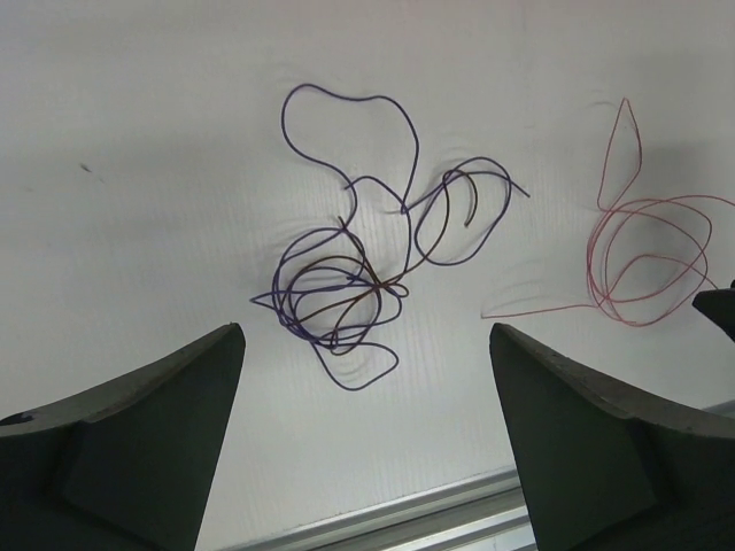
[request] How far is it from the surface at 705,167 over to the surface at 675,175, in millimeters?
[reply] About 31 mm, straight-line.
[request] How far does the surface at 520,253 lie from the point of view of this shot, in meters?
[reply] It's 0.341 m away.
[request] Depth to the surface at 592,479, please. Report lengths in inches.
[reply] The depth is 3.2 in.
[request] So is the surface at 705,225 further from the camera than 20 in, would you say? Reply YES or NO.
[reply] NO
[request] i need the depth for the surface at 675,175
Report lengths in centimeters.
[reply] I'd estimate 36.6 cm.
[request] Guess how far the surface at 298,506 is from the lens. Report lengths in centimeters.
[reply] Its depth is about 32.7 cm.
